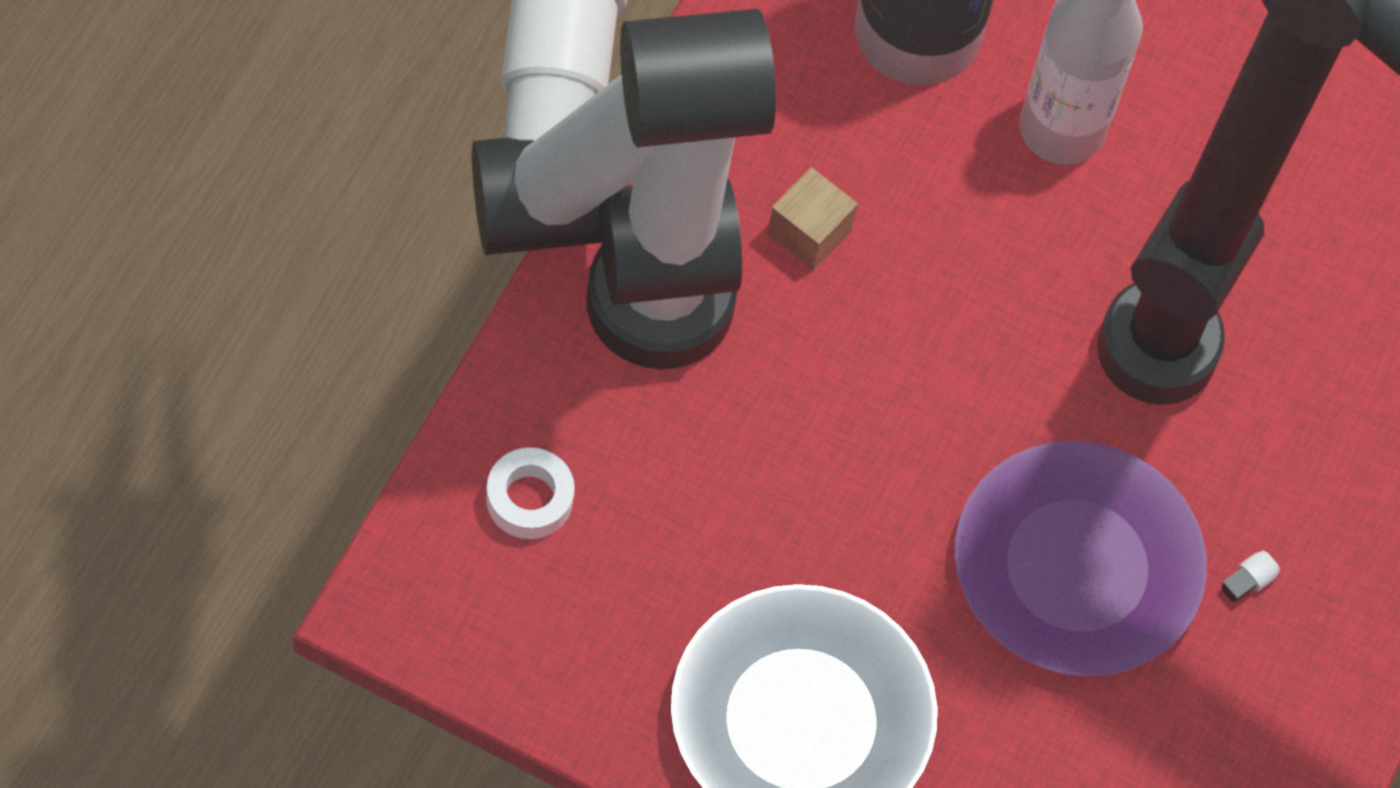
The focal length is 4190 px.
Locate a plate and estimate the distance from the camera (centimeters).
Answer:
[803, 695], 263.9 centimeters

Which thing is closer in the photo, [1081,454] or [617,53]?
[1081,454]

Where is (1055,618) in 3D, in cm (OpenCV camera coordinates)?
(22.7, 14.3, 267.5)

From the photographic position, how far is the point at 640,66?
2.424m

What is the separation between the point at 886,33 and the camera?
9.161 ft

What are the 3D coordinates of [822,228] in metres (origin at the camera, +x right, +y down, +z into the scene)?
(0.080, -0.108, 2.739)

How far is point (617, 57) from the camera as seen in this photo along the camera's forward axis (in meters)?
3.631

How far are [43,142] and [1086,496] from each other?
3.936 ft

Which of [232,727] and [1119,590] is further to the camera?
[232,727]

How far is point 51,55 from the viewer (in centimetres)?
358.9

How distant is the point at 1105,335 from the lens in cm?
273.1

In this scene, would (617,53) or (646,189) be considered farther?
(617,53)

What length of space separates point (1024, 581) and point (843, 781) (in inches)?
7.19

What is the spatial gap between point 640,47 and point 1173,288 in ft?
1.317

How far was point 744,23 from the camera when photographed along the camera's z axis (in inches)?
96.26

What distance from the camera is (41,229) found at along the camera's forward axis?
11.546 ft

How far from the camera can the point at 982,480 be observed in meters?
2.696

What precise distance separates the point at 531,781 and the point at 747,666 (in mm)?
736
